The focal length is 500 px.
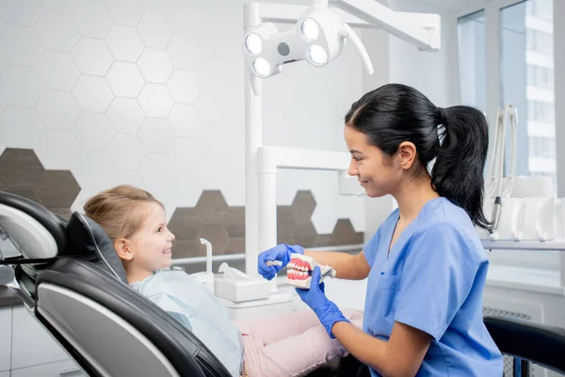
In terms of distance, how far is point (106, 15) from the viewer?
1.94 metres

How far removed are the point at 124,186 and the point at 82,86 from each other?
0.68 meters

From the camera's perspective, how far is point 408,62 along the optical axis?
102 inches

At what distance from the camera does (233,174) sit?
7.33ft

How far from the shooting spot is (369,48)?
2643mm

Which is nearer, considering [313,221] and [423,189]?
[423,189]

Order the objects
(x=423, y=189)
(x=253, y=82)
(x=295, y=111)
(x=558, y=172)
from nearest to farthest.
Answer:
(x=423, y=189) < (x=253, y=82) < (x=558, y=172) < (x=295, y=111)

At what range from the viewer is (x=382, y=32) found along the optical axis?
255 cm

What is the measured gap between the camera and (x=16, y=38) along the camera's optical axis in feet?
5.76

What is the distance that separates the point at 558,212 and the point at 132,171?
59.2 inches

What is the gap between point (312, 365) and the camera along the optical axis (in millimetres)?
1303

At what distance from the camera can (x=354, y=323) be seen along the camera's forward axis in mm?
1447

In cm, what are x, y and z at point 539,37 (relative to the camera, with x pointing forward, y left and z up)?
(239, -123, 73)

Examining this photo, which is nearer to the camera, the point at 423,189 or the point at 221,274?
the point at 423,189

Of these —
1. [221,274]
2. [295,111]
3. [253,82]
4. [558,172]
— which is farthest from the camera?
[295,111]

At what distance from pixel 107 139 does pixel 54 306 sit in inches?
49.2

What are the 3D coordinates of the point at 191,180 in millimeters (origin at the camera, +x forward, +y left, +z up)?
(2115, 387, 34)

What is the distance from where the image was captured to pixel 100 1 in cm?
193

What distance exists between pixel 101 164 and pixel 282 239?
0.90 m

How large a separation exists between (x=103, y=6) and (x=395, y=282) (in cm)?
155

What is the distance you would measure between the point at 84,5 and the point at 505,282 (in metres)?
2.06

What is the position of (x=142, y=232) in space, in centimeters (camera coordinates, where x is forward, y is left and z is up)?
(132, 37, -12)
